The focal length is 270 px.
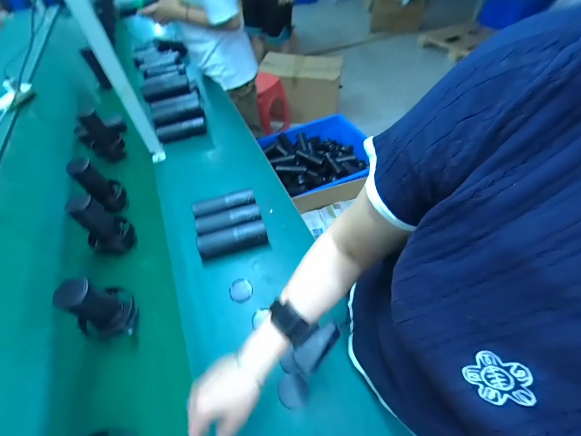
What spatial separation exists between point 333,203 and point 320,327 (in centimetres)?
103.7

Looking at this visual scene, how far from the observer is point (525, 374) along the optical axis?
0.170 m

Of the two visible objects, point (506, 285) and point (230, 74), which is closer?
point (506, 285)

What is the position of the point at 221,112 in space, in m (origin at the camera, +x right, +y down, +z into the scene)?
(-0.258, -0.396, 1.006)

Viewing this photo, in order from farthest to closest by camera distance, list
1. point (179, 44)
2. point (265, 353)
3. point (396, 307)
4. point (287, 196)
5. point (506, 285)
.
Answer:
point (179, 44), point (287, 196), point (265, 353), point (396, 307), point (506, 285)

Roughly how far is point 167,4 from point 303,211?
3.433 ft

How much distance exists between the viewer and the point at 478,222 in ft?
0.582

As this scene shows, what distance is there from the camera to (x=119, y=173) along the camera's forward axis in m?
0.889

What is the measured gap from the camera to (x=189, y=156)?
3.061ft

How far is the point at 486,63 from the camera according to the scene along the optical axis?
16.2cm

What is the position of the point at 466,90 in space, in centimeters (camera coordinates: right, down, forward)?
(11.3, -8.2, 17.1)

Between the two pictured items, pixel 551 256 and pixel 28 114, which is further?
pixel 28 114

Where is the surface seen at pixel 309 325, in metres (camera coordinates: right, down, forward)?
(0.025, 0.143, 0.354)

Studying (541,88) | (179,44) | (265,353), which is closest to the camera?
(541,88)

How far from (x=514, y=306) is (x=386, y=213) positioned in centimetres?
12.0

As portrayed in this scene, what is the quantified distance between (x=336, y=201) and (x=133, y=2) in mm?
1159

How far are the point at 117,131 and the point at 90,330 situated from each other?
2.180 feet

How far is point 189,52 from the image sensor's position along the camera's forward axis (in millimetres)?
1288

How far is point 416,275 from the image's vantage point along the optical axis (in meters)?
0.217

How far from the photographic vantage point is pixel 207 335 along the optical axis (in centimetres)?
61.7

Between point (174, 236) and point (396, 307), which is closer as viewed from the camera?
point (396, 307)

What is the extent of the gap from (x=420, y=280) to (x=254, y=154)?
29.34 inches

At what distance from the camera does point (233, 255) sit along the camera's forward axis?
0.650m
